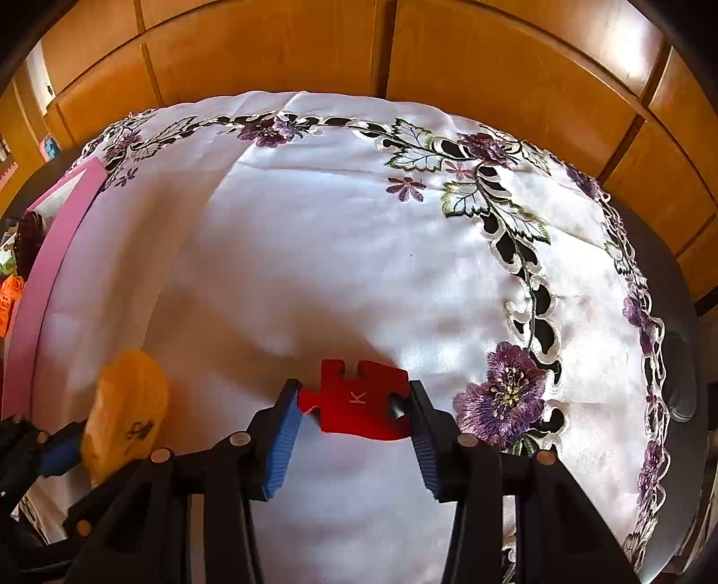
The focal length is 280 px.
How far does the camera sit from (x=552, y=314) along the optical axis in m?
0.146

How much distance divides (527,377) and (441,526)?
90 mm

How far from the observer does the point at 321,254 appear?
152mm

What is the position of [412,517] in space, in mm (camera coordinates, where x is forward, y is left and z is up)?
(97, -26, -91)

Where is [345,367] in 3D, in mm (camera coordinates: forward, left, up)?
(127, 4, -25)

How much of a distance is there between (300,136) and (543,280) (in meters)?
0.226

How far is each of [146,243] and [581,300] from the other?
1.028 ft

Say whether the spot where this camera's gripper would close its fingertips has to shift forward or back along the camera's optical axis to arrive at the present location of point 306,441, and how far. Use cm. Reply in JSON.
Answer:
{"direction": "back", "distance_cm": 1.8}

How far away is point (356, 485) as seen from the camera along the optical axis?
0.339ft

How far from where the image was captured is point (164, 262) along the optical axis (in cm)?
14.1

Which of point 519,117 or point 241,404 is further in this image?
point 519,117

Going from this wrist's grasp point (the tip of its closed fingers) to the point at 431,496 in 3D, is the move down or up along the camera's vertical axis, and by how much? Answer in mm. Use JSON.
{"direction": "down", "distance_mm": 46}

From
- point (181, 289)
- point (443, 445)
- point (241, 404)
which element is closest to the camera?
point (443, 445)

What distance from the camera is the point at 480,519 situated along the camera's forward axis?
46 millimetres

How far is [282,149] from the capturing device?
0.193 metres

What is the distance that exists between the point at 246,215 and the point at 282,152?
0.245 feet

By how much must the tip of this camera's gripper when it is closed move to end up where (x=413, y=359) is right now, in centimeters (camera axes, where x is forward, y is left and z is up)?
(0.1, -2.8, 1.5)

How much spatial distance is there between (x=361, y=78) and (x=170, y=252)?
32.9cm

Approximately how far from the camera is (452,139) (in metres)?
0.215

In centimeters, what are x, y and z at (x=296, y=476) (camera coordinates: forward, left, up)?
(10.3, 2.5, -7.1)

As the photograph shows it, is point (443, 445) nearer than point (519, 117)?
Yes

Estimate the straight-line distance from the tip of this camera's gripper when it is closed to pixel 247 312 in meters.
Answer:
0.067

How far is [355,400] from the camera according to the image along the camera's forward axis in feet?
0.348

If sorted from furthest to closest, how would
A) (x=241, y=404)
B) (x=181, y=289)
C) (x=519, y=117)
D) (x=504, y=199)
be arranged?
1. (x=519, y=117)
2. (x=504, y=199)
3. (x=181, y=289)
4. (x=241, y=404)

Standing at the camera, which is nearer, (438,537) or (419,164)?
(438,537)

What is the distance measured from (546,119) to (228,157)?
40.6cm

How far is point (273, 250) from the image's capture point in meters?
0.151
